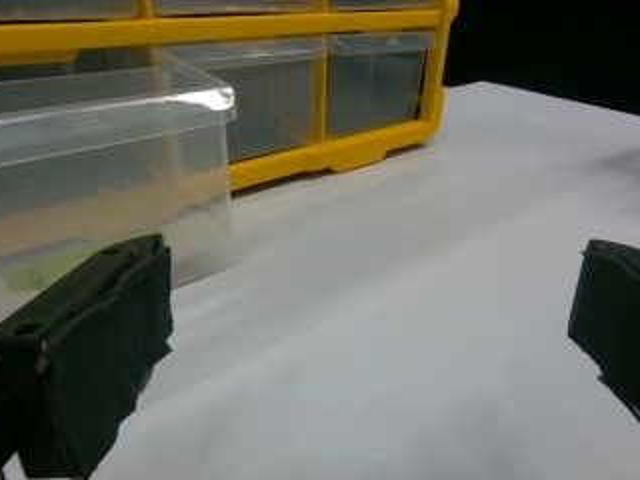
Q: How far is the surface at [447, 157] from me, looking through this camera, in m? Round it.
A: 0.40 metres.
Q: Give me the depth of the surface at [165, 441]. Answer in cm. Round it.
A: 15 centimetres.
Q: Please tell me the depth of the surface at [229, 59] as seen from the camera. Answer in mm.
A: 265 millimetres.
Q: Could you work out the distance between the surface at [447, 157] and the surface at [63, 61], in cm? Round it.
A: 31 centimetres.
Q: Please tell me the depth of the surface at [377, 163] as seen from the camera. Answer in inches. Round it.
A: 15 inches.
